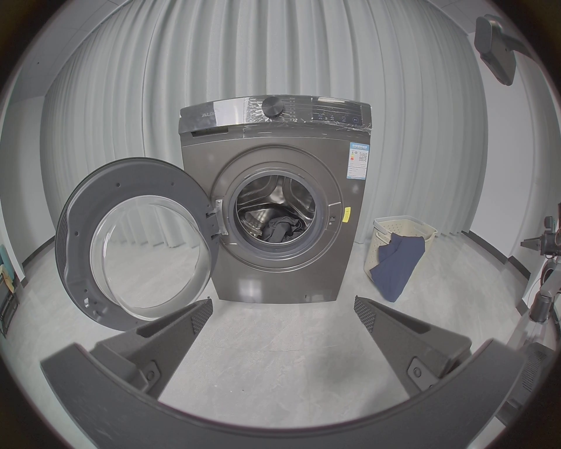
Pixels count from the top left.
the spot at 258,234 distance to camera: 81.4 cm.
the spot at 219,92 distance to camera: 67.9 cm.
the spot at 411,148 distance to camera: 85.4 cm.
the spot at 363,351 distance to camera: 44.7 cm.
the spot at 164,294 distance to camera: 69.0 cm.
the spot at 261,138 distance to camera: 38.6 cm.
